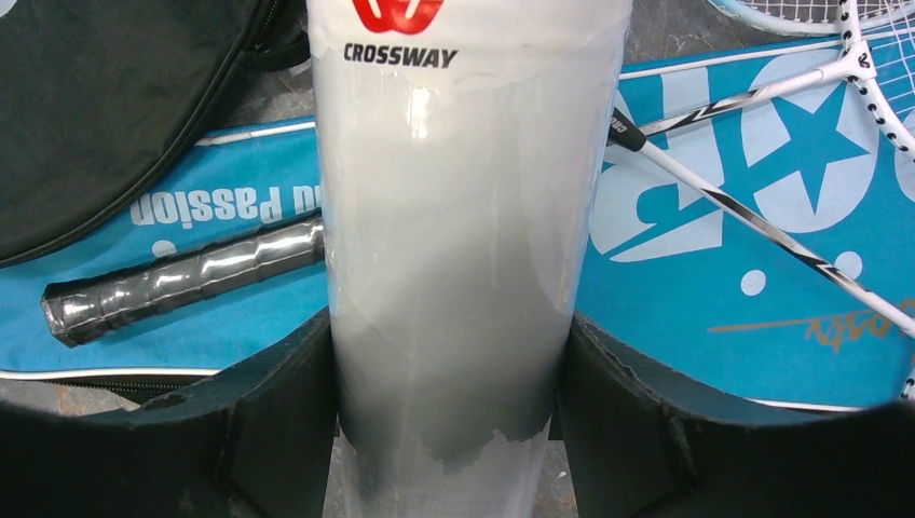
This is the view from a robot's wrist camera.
> Should a planner that only sees the left half of the picture be able to grasp the grey racket handle at [90, 307]?
yes
> If the grey racket handle at [90, 307] slid straight toward the gripper, which way would it move across this image, right or left?
right
> To push the blue cover at [694, 290] off the nearer of the photo's left and right edges, which side of it do I poke, left or right?
left
> Is it false that the blue cover at [694, 290] sits right of the photo's centre?
no
